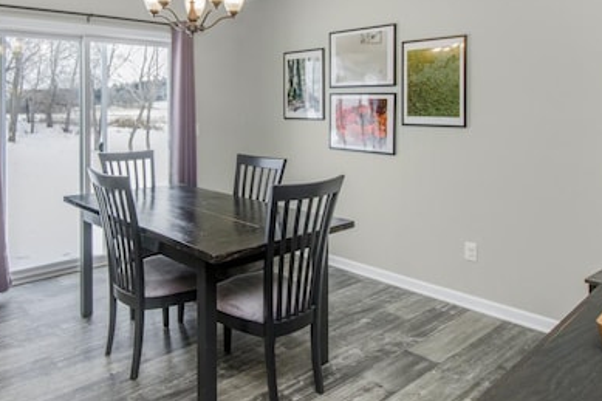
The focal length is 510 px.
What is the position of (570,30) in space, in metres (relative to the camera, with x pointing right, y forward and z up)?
(1.51, 3.14, 0.98)

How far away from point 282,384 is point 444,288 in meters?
1.71

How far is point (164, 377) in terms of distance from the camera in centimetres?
261

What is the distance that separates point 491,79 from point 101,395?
2.96 meters

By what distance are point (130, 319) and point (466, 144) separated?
2.52 metres

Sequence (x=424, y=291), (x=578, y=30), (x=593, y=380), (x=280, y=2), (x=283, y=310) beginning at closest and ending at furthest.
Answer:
(x=593, y=380)
(x=283, y=310)
(x=578, y=30)
(x=424, y=291)
(x=280, y=2)

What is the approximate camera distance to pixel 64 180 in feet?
13.2

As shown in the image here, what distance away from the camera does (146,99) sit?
14.6ft

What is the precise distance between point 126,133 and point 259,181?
1.52 meters

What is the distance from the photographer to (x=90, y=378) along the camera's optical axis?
254cm

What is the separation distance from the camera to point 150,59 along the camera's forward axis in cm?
447

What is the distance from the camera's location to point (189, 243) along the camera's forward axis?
2243mm

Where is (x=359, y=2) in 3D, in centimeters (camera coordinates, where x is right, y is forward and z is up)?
(45, 413, 158)

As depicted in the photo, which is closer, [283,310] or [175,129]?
[283,310]

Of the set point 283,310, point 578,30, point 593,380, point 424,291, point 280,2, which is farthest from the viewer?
point 280,2

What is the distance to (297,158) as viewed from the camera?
15.8 ft

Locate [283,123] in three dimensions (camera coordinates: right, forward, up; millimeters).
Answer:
(-176, 4886, 741)

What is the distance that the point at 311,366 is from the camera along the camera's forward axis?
2792 millimetres

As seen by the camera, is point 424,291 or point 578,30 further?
point 424,291

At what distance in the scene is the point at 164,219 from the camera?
8.80ft

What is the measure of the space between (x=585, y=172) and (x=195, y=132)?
9.78 ft

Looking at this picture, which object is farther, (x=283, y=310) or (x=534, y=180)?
(x=534, y=180)

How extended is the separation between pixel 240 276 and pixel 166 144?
2273 mm
